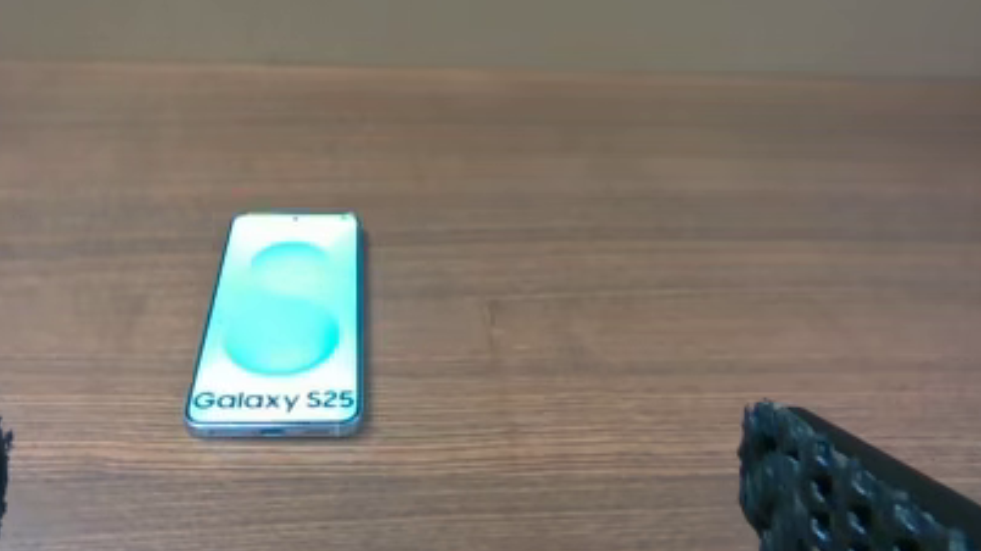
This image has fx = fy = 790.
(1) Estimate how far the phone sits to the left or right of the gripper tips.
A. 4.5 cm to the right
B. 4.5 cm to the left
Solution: B
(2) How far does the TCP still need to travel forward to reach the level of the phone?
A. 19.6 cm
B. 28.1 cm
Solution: A
